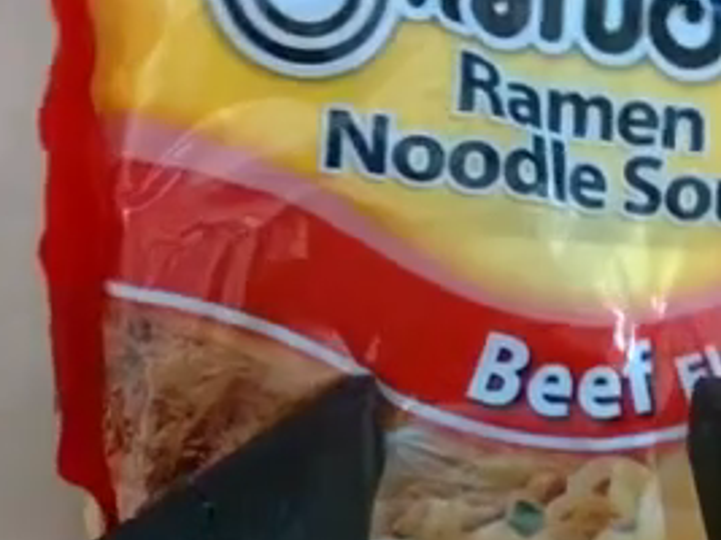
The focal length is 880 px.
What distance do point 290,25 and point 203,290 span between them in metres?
0.031

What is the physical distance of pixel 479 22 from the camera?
0.105 meters

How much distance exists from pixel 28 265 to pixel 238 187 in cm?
4.1

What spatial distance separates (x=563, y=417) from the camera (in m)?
0.108

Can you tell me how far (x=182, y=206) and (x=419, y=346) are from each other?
3.2 centimetres

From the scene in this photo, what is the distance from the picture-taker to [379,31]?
0.102 metres

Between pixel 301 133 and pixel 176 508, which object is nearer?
pixel 176 508

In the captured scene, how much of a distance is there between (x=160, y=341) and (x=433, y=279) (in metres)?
0.032

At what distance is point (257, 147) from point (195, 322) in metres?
0.021

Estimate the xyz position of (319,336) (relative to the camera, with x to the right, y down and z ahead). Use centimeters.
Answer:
(-0.4, 0.8, 10.3)

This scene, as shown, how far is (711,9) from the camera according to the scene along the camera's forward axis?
0.112m

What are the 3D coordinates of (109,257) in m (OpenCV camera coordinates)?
(-0.028, -0.001, 0.100)

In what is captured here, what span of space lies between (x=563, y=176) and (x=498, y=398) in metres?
0.029

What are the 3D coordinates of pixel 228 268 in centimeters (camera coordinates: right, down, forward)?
(-1.5, 0.0, 10.1)

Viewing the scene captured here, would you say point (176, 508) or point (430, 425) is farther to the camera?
point (430, 425)

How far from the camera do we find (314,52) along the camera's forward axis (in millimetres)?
100

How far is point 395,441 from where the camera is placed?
0.106 metres

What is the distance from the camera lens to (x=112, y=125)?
0.099 m

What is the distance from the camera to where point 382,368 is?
0.105 m

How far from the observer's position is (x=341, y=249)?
10.3 cm
